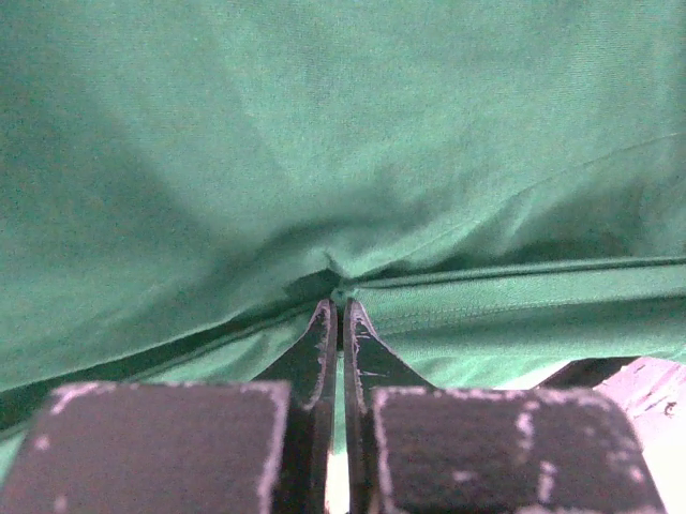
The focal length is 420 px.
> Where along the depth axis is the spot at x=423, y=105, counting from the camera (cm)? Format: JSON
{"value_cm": 13.9}
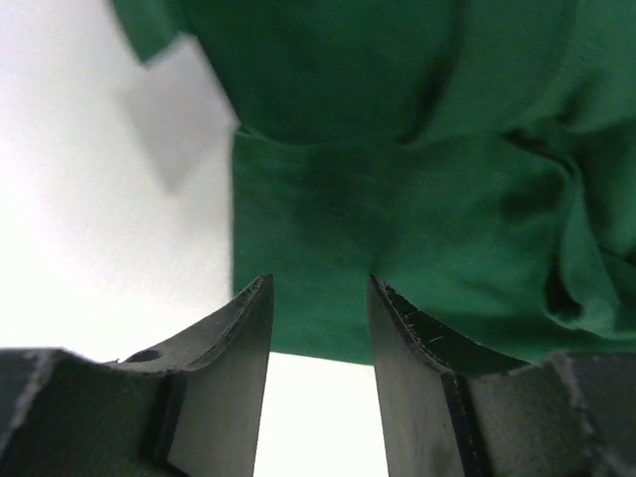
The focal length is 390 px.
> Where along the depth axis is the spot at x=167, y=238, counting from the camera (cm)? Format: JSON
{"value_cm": 17.6}
